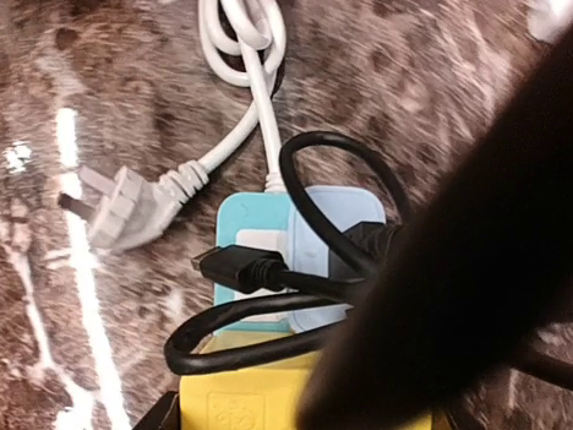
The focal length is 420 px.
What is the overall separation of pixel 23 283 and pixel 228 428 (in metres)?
0.145

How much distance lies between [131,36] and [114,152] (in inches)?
2.59

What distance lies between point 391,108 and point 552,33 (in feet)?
0.402

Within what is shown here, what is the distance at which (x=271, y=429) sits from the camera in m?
0.085

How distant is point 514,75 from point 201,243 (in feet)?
0.643

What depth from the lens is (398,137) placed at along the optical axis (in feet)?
0.649

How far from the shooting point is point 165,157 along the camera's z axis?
0.189 meters

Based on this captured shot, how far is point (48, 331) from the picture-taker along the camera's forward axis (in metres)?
0.171

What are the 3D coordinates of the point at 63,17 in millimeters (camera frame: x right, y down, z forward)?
(-130, -111, 200)

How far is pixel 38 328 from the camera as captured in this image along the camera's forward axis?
0.171 meters

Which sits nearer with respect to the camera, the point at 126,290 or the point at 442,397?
the point at 442,397

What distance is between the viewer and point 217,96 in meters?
0.196

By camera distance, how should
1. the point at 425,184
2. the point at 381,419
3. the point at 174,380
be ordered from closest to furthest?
the point at 381,419 < the point at 174,380 < the point at 425,184

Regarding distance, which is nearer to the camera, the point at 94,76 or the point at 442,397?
the point at 442,397

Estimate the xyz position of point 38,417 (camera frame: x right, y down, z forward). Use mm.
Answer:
(-120, 98, 163)

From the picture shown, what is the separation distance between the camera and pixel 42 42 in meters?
0.196

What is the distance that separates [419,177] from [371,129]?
0.107ft

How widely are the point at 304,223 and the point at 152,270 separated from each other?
0.075m

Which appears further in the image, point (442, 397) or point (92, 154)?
point (92, 154)

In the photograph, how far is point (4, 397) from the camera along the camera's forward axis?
0.536 ft

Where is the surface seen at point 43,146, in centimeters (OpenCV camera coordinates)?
(-12.3, -3.3, 18.6)

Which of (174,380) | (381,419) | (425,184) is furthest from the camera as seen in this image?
(425,184)

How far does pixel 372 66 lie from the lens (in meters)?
0.204
